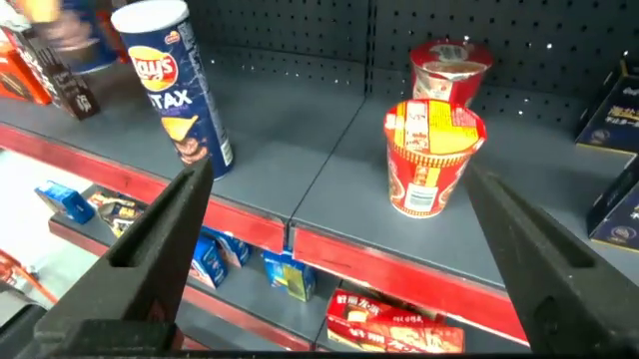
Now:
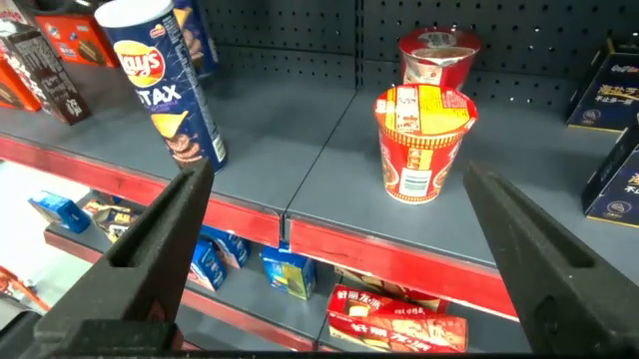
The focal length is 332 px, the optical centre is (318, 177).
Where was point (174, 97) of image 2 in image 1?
[185, 101]
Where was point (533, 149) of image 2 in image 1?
[540, 167]
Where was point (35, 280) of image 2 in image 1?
[37, 267]
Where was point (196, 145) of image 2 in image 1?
[204, 148]
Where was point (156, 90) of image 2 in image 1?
[167, 94]
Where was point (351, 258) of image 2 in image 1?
[352, 269]
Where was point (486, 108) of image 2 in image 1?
[495, 122]
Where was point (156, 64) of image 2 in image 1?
[169, 69]
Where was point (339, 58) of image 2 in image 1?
[350, 65]
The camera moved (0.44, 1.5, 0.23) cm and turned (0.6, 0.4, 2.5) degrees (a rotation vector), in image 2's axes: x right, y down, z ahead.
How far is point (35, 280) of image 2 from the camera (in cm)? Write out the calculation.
Match in image 1: (37, 267)
Lens distortion: small
With the camera's turn undone = (37, 267) rotated by (-0.6, -0.4, -2.5) degrees = (36, 284)
Parallax in y = 284 - 280 = 4 px, too small to triangulate
Estimated depth ≈ 143.8 cm
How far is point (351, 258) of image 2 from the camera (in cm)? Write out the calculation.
Match in image 1: (352, 269)
Lens distortion: small
With the camera's turn undone = (352, 269) rotated by (-0.6, -0.4, -2.5) degrees = (354, 271)
Parallax in y = 271 - 258 = 13 px
Pixels from centre = 271 - 177 = 94 px
Depth = (focal length × move down - pixels from centre × move ahead) / parallax = (332 × 1.5 - 94 × 0.23) / 13 = (498 - 21.62) / 13 = 476.38 / 13 = 36.6 cm
